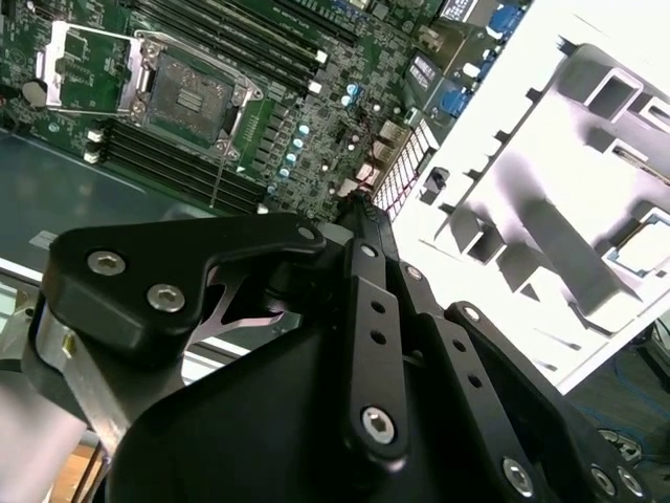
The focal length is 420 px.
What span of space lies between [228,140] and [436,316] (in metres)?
0.28

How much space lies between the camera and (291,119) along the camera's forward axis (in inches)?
13.24

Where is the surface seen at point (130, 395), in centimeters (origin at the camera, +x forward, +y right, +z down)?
(6.8, -3.3, 2.4)

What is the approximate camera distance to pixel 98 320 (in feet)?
0.23

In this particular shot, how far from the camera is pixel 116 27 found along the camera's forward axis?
30.6cm

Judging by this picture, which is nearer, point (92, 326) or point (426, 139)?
point (92, 326)

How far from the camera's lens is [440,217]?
0.40 meters

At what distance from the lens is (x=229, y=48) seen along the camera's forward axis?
1.015 ft

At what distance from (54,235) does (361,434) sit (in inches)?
11.71

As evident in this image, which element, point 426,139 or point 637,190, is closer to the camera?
point 426,139

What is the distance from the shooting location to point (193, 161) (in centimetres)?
35.7

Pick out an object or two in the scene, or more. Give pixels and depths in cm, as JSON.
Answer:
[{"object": "cpu", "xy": [642, 246], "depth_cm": 38.4}]

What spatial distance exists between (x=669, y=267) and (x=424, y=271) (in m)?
0.25

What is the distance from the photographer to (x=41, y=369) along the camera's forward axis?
0.08m

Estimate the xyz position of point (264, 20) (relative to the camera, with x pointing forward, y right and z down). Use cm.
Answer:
(29.9, -5.0, -16.5)

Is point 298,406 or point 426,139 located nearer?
point 298,406

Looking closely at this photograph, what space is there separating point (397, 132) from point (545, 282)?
0.782 feet

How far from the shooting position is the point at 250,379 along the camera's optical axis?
0.233 ft
